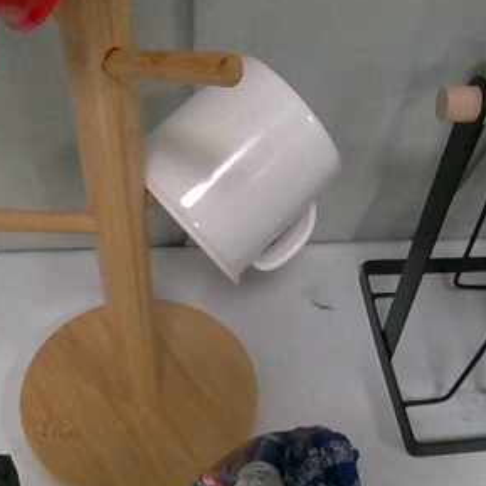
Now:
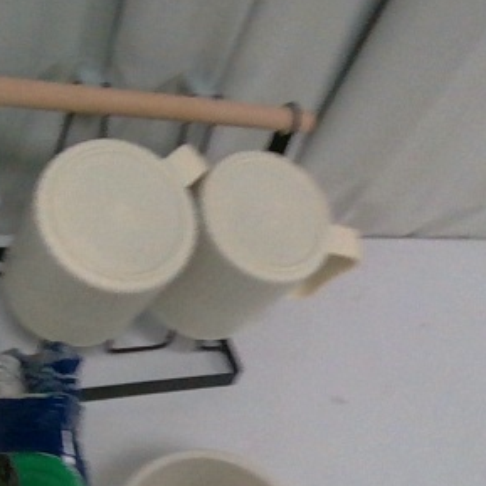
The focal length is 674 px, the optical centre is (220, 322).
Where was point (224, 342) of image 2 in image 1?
out of view
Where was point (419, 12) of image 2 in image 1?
out of view
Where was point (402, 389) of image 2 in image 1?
out of view
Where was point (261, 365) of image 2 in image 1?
out of view
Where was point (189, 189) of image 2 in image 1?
out of view
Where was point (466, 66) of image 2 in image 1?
out of view
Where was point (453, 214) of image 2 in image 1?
out of view
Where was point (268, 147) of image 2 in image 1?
out of view
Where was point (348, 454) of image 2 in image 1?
out of view
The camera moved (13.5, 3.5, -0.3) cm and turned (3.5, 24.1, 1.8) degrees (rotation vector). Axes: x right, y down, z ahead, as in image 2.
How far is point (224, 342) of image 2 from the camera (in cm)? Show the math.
Match in image 1: out of view, so can't triangulate
Estimated depth ~ 48.9 cm
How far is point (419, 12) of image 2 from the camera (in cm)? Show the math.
Match in image 1: out of view, so can't triangulate
Estimated depth ~ 42.2 cm
